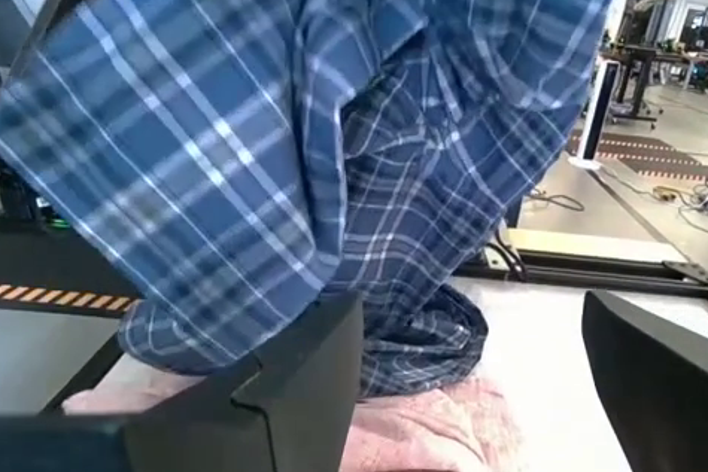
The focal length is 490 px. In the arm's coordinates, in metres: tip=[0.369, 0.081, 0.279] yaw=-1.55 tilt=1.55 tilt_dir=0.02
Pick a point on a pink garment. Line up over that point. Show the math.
Pink garment: pixel (432, 447)
Going straight down, the gripper lands: below the image
Offset right in the image: about 0.012 m
Offset up in the image: about 0.140 m
Image right, in the arm's axes = (cos(yaw), sin(yaw)) = (cos(-1.55), sin(-1.55)) = (0.021, -1.000)
Image up, in the arm's axes = (-sin(yaw), cos(yaw)) = (1.000, 0.021)
Move = offset right * image right + offset up * image up = 0.012 * (0.021, -1.000) + 0.140 * (1.000, 0.021) = (0.140, -0.009) m
Target = tip + move = (0.369, 0.081) + (0.140, -0.009) = (0.509, 0.072) m
Distance to move = sqrt(0.140^2 + (-0.009)^2) = 0.140 m
Already lined up (within 0.02 m)? 0.140 >= 0.02, so no
